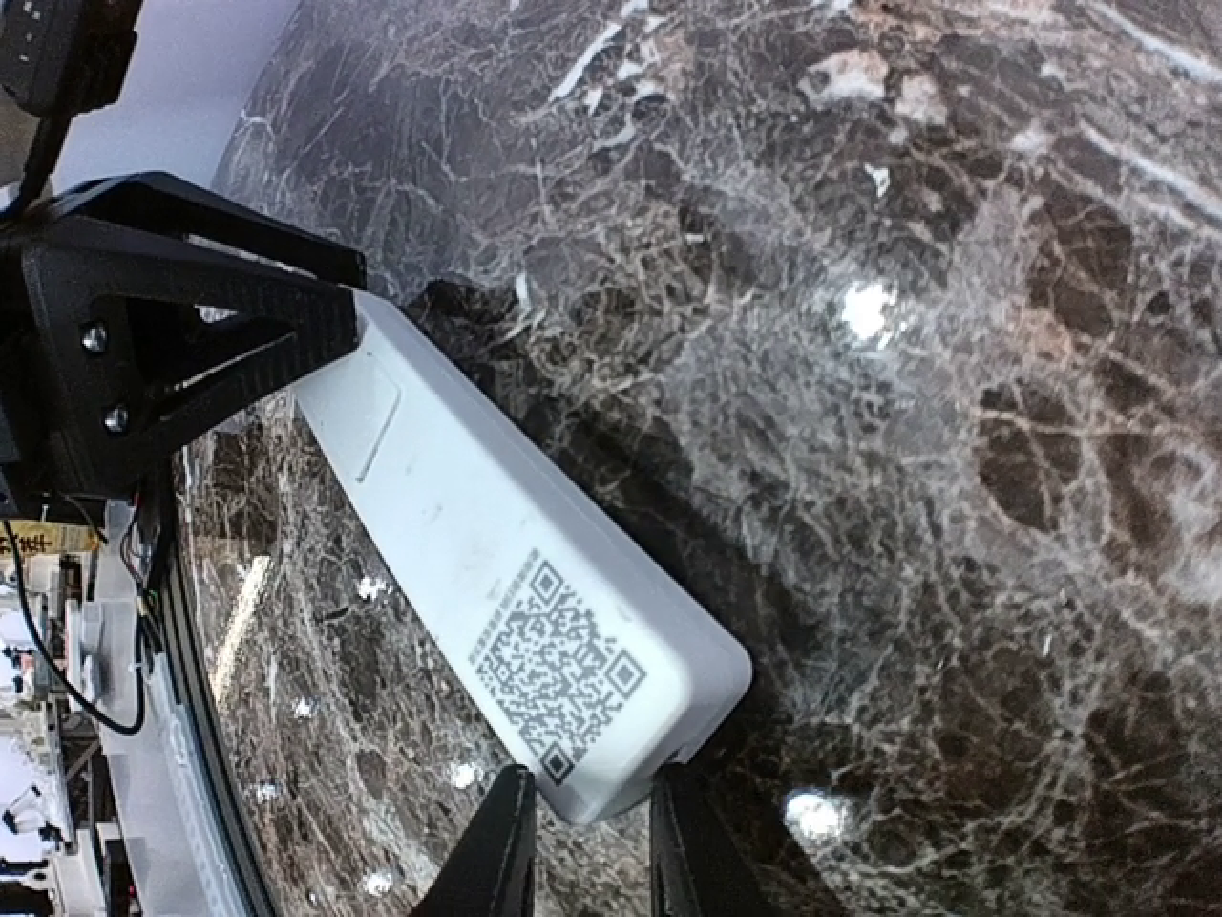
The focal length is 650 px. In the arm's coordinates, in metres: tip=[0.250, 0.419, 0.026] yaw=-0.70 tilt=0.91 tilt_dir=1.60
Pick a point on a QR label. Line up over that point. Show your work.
QR label: pixel (558, 677)
Going straight down, the gripper lands at: (595, 792)
Offset right in the picture ≈ -0.002 m
Offset up in the picture ≈ 0.019 m
Picture right, in the arm's axes = (cos(yaw), sin(yaw)) = (cos(-0.70), sin(-0.70)) = (0.765, -0.644)
Picture up, in the arm's axes = (-sin(yaw), cos(yaw)) = (0.644, 0.765)
Move = offset right * picture right + offset up * picture up = -0.002 * (0.765, -0.644) + 0.019 * (0.644, 0.765) = (0.011, 0.016) m
Target = tip + move = (0.250, 0.419) + (0.011, 0.016) = (0.261, 0.435) m
Length of the move = sqrt(0.011^2 + 0.016^2) = 0.019 m
Lined up before the move (within 0.02 m)? 0.019 < 0.02, so yes
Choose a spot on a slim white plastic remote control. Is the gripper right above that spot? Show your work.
Slim white plastic remote control: pixel (596, 667)
Going straight down, the gripper lands at: (595, 792)
Offset right in the picture ≈ 0.005 m
Offset up in the picture ≈ 0.022 m
Picture right, in the arm's axes = (cos(yaw), sin(yaw)) = (cos(-0.70), sin(-0.70)) = (0.765, -0.644)
Picture up, in the arm's axes = (-sin(yaw), cos(yaw)) = (0.644, 0.765)
Move = offset right * picture right + offset up * picture up = 0.005 * (0.765, -0.644) + 0.022 * (0.644, 0.765) = (0.018, 0.014) m
Target = tip + move = (0.250, 0.419) + (0.018, 0.014) = (0.268, 0.433) m
Length of the move = sqrt(0.018^2 + 0.014^2) = 0.023 m
Lined up (within 0.02 m)? 0.023 >= 0.02, so no
